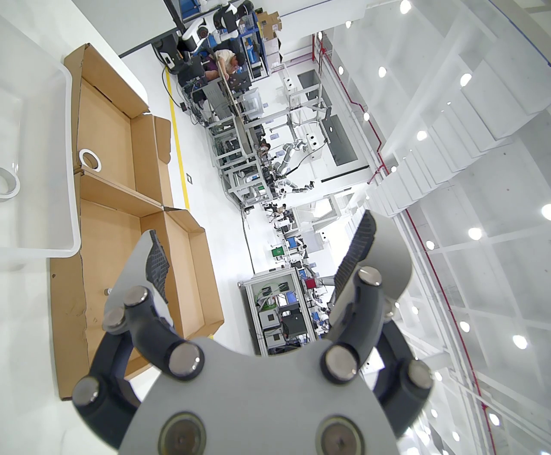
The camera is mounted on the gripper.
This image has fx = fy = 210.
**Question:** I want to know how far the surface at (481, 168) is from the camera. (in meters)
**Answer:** 3.050 m.

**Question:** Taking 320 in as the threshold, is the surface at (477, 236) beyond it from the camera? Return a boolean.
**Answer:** False

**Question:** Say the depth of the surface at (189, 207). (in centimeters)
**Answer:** 231.3 cm.

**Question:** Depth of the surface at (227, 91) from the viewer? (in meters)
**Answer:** 3.543 m.

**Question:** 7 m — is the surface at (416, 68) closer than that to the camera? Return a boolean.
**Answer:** True

